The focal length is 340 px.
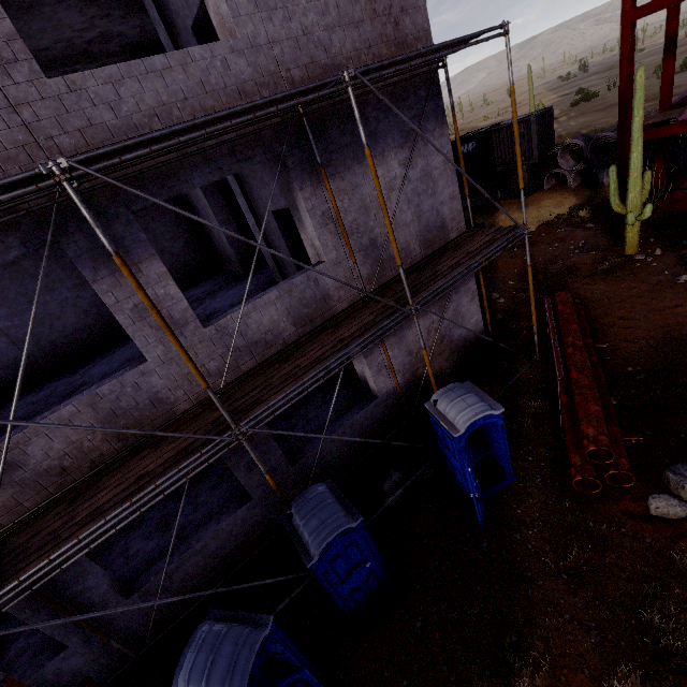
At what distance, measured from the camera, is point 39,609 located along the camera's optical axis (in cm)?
603

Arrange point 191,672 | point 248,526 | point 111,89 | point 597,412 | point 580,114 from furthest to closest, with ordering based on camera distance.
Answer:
point 580,114 → point 248,526 → point 597,412 → point 111,89 → point 191,672

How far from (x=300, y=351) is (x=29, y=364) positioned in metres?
10.5

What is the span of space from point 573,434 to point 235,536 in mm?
7910

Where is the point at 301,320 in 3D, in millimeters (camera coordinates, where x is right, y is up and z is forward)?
(-932, 507, 7547)

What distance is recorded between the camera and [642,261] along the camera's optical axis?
1316 centimetres

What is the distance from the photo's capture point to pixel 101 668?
22.6 ft

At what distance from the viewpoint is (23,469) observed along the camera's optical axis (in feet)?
17.9

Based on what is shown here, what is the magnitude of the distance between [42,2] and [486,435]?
1368cm

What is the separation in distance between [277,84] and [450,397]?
6790 millimetres

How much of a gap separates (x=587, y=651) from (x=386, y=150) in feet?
31.8

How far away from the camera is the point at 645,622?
5.18 metres

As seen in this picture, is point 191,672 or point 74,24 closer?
point 191,672

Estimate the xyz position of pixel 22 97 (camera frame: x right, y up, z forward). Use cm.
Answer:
(-423, 324, 452)

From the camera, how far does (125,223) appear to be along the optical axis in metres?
5.43

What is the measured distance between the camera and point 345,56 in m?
6.74

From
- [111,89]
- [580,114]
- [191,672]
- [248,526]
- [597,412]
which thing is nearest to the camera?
[191,672]

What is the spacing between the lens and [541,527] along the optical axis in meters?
6.73

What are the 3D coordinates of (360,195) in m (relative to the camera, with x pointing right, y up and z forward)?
(0.37, 3.28, 7.64)

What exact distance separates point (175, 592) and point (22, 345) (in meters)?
9.44

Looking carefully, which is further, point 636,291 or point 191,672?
point 636,291

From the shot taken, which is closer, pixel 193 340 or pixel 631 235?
pixel 193 340

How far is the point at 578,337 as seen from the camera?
941 centimetres
